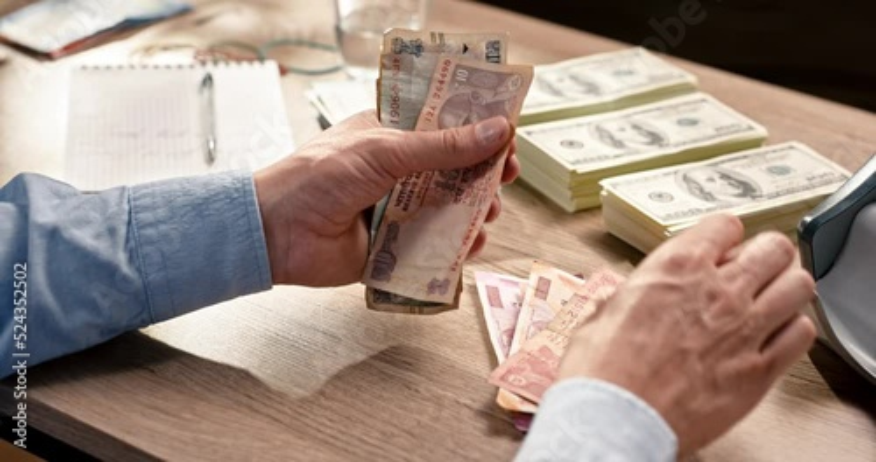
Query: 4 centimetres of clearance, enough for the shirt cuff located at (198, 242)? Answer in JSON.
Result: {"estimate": false}
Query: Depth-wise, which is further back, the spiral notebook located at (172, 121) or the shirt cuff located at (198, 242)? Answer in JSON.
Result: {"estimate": "spiral notebook"}
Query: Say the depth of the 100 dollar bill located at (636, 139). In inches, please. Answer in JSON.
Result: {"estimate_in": 41.0}
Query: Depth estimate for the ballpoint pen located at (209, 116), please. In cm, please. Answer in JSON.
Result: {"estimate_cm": 109.8}
